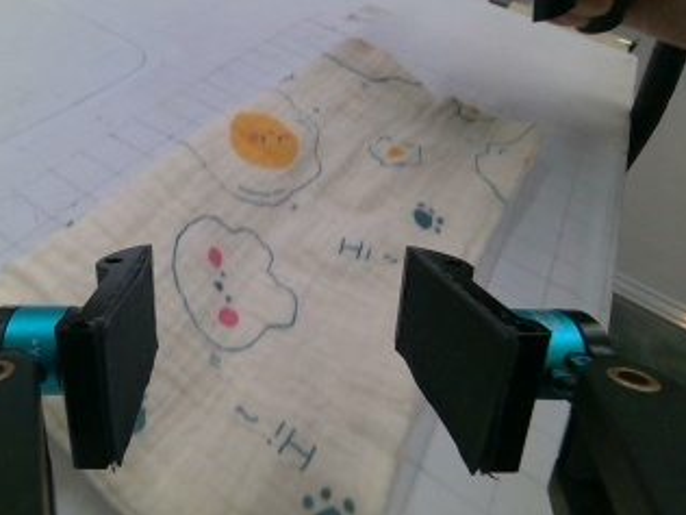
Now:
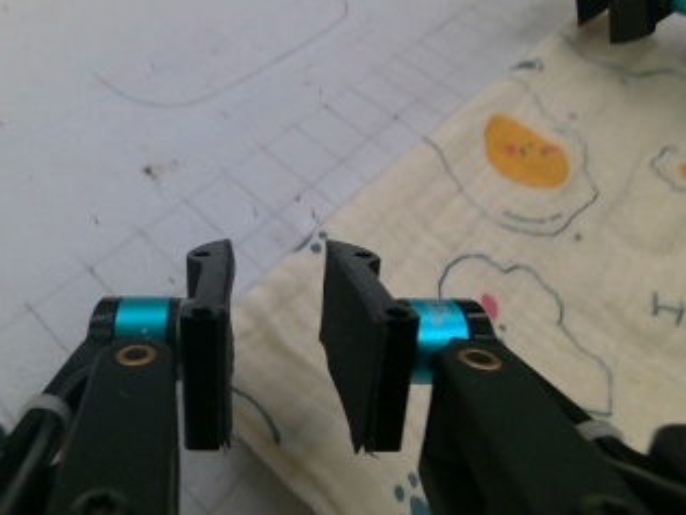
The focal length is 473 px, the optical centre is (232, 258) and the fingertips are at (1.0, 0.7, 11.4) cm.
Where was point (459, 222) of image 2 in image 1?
[200, 190]
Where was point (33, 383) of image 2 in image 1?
out of view
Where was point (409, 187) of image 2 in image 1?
[160, 169]
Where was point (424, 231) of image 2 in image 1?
[170, 197]
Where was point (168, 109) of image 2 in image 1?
out of view
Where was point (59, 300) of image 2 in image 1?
out of view
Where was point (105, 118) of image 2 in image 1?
out of view
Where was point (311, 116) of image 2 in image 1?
[97, 142]
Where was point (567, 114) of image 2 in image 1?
[312, 108]
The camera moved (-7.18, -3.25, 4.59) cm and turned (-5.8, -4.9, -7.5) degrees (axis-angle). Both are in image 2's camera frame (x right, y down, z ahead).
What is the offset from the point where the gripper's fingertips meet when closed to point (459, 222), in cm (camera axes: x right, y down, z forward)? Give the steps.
Same point in image 1: (200, 190)
Lens distortion: small
With the camera's turn undone = (200, 190) rotated by (5.8, 4.9, 7.5) degrees = (253, 139)
Parallax in x = 253 - 459 = -206 px
Pixels from centre = 253 - 232 = 21 px
Depth = (focal length * move right - pixels from centre * move ahead) / parallax = (473 * (-7.18) - 21 * 4.59) / (-206) = (-3396.14 - 96.39) / (-206) = -3492.53 / (-206) = 17.0 cm
Right of the camera = (x - centre x) * depth / focal length = (459 - 232) * 17.0 / 473 = 8.2 cm
Down from the camera = (y - centre y) * depth / focal length = (222 - 258) * 17.0 / 473 = -1.3 cm
Offset = (right, down, depth) - fingertips = (8.2, -1.3, 17.0) - (1.0, 0.7, 11.4) = (7.2, -2.0, 5.6) cm
Between the fingers? no
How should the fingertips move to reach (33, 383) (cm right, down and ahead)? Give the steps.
Same point in image 1: out of view, so can't triangulate
Estimated depth ≈ 12.0 cm
Right of the camera = (x - centre x) * depth / focal length = (33 - 232) * 12.0 / 473 = -5.0 cm
Down from the camera = (y - centre y) * depth / focal length = (383 - 258) * 12.0 / 473 = 3.2 cm
Offset = (right, down, depth) - fingertips = (-5.0, 3.2, 12.0) - (1.0, 0.7, 11.4) = (-6.0, 2.5, 0.6) cm
Between the fingers? no
